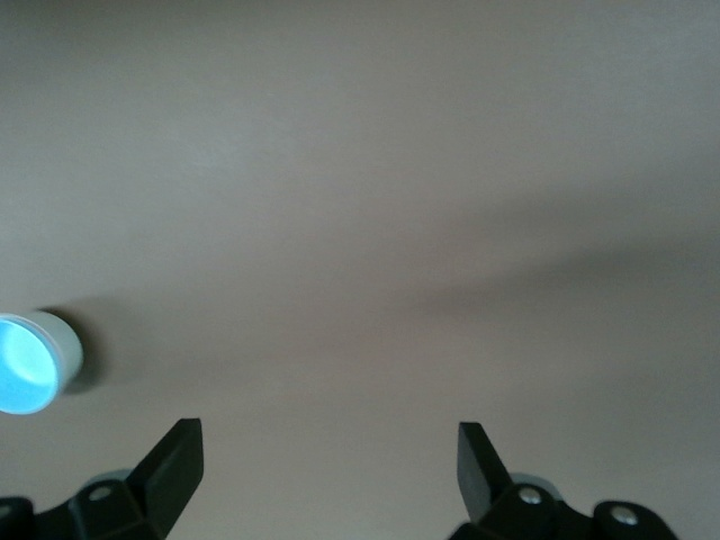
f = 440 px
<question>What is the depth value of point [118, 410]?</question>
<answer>0.57 m</answer>
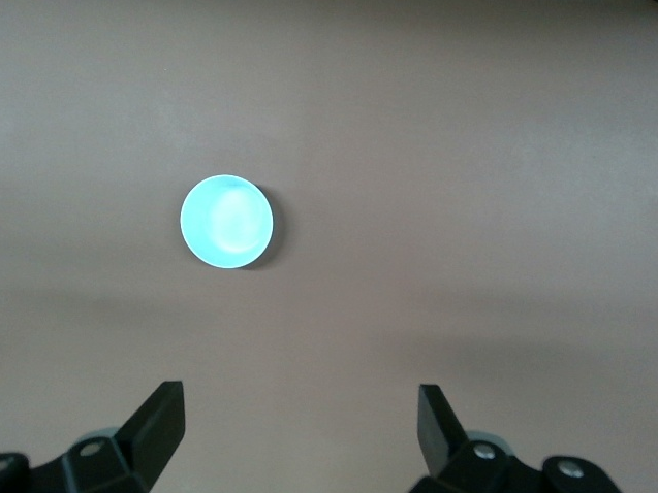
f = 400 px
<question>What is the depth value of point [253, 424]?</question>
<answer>0.59 m</answer>
